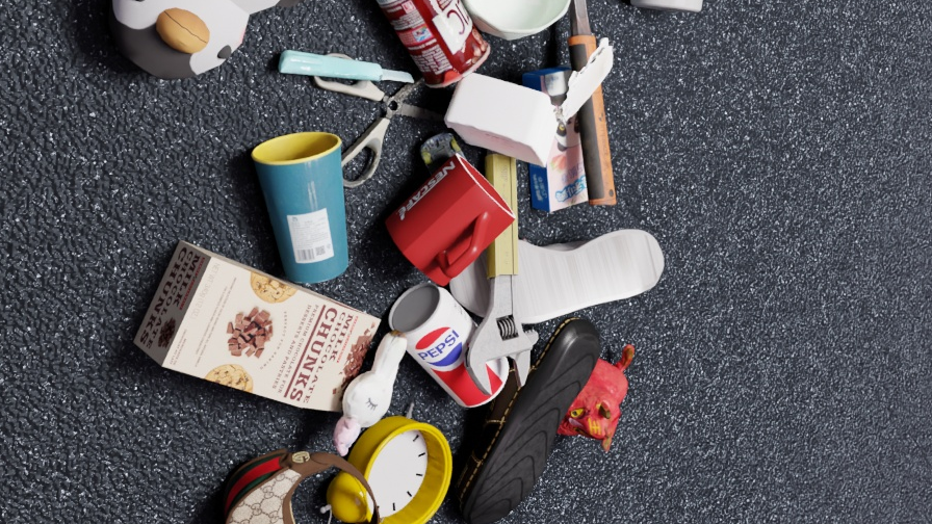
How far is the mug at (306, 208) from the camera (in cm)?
85.3
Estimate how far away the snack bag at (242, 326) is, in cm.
85.1
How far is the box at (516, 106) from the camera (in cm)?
93.3
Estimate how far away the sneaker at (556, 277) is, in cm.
104.1
